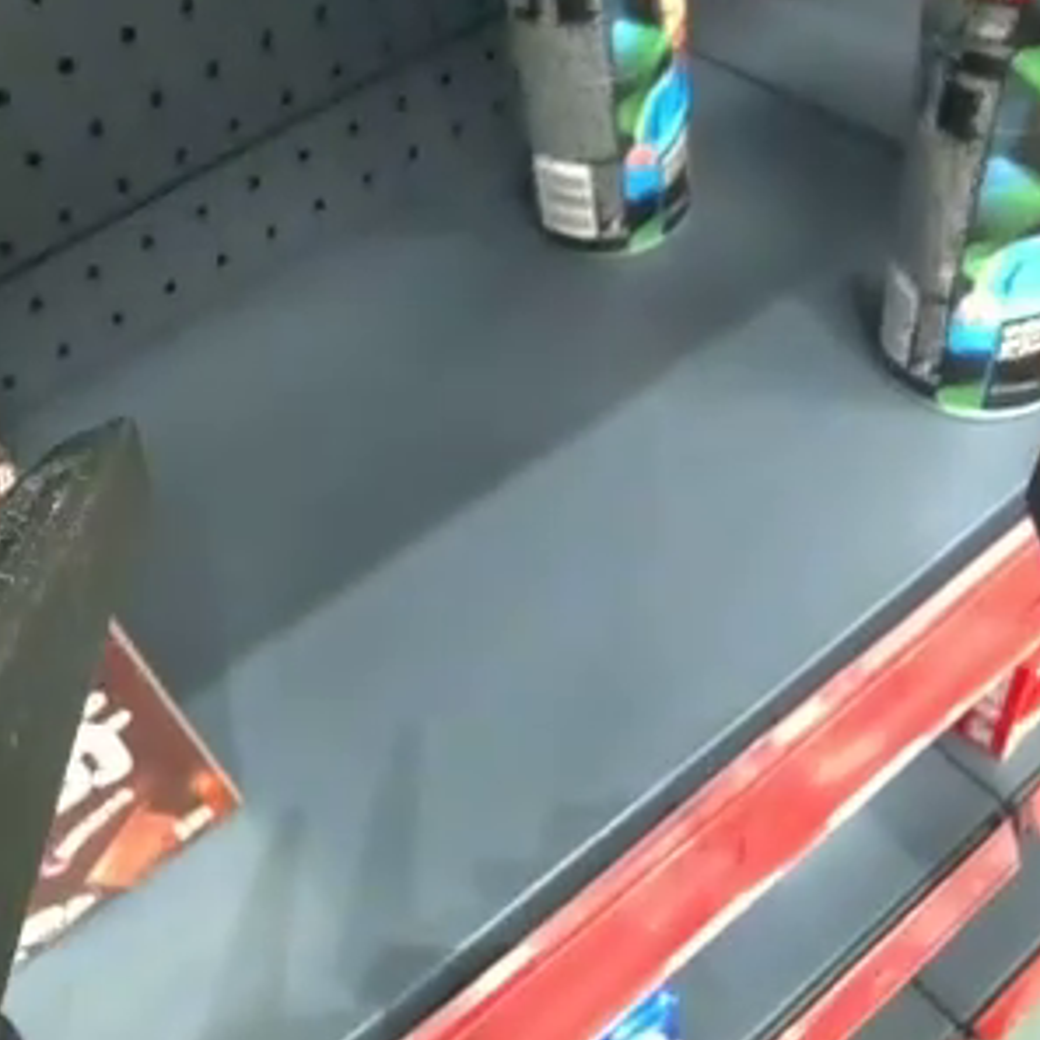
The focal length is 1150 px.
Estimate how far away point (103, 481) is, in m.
0.11
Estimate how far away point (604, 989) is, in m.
0.32
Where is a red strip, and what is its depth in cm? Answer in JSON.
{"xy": [884, 971], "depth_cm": 69.3}
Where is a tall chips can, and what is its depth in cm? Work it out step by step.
Pixel: (632, 99)
Edges: (515, 69), (684, 66)
Span in the image = √((684 - 515)² + (69 - 66)²) = 169 px
Real span ≈ 6.0 cm
Depth = focal length × real span / span in the image = 1150 × 6.0 / 169 = 40.8 cm
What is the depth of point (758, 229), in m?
0.47
